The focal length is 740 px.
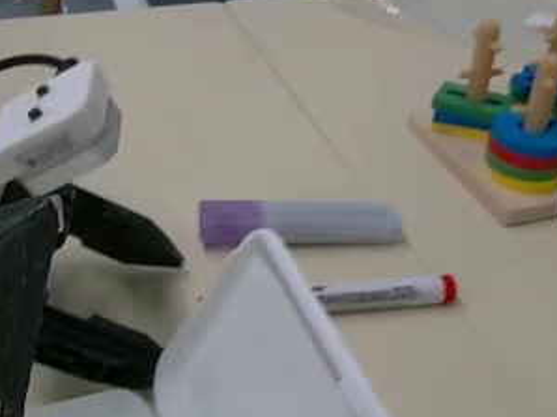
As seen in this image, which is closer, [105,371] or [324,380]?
[324,380]

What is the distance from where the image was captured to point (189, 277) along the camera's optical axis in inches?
15.34

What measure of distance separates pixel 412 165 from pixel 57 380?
10.86 inches

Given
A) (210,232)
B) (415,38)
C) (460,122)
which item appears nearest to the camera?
(210,232)

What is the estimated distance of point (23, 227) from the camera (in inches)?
3.46

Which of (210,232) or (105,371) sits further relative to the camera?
(210,232)

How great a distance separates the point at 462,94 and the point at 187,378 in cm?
31.6

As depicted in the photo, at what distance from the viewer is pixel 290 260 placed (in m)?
0.258

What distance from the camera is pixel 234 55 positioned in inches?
25.04

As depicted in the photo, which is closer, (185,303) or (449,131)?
(185,303)

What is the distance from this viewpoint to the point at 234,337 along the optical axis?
0.278 meters

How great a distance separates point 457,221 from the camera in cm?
44.9

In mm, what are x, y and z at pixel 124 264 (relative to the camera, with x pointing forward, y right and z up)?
(380, -79, -29)

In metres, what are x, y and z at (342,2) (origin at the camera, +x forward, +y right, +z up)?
(0.756, 0.067, 0.214)

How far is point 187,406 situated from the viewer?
0.289m

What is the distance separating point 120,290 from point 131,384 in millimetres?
71

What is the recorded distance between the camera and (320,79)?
603 mm

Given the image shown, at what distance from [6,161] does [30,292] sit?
7.38 inches

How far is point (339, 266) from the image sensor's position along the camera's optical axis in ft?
1.340

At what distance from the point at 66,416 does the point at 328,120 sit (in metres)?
0.308

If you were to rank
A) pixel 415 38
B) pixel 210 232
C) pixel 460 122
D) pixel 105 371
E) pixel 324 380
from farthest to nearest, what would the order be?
pixel 415 38 > pixel 460 122 > pixel 210 232 > pixel 105 371 > pixel 324 380

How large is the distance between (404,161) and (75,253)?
8.97 inches

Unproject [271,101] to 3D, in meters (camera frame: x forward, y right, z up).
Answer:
(0.567, -0.005, 0.082)
